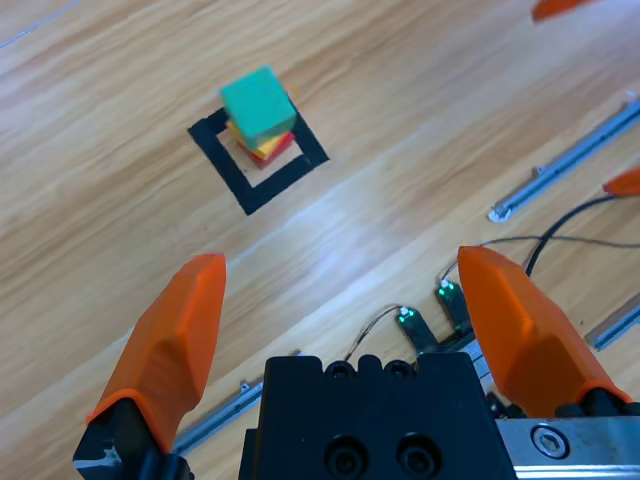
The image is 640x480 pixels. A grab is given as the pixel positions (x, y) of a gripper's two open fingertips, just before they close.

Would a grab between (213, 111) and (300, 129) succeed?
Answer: Yes

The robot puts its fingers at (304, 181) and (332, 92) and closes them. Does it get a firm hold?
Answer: No

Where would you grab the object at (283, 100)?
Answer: [[225, 137], [295, 99]]

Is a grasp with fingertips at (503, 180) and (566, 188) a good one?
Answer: Yes

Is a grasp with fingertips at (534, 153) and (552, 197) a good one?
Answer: Yes

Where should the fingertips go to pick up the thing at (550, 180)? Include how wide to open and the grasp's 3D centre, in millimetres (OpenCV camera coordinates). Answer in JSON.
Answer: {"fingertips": [[538, 154], [557, 187]], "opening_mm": 43, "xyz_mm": [254, -80, 433]}

